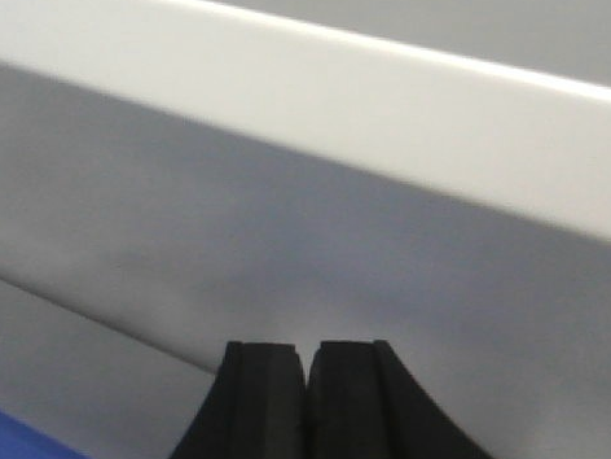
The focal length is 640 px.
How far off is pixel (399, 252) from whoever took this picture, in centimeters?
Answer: 47.3 centimeters.
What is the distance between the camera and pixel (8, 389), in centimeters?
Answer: 46.2 centimeters.
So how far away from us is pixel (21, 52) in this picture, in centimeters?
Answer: 10.8 centimeters.
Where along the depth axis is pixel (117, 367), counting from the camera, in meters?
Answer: 0.519 meters.
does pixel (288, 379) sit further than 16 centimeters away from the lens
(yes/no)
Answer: No.
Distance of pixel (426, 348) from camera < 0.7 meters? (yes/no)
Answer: Yes.
